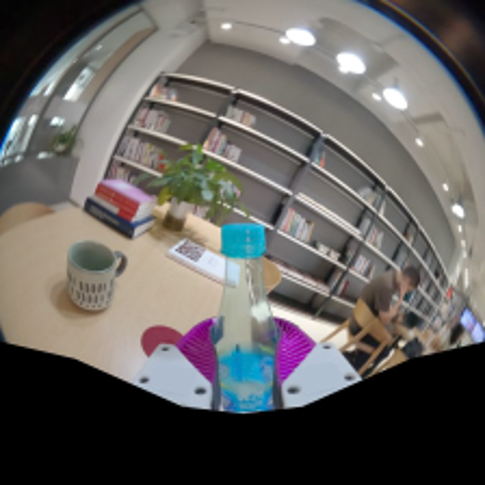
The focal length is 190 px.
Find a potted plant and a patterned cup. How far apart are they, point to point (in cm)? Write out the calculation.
Potted plant: at (189, 180), depth ≈ 61.5 cm
Patterned cup: at (85, 271), depth ≈ 19.2 cm
Gap in the image plane ≈ 25.6 cm
Depth gap = 61.5 - 19.2 = 42.3 cm
Distance = sqrt(gap in the image plane^2 + depth gap^2) = sqrt(25.6^2 + 42.3^2) = 49.4 cm
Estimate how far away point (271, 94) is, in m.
1.81
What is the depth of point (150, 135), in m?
1.92
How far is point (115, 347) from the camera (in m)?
0.20
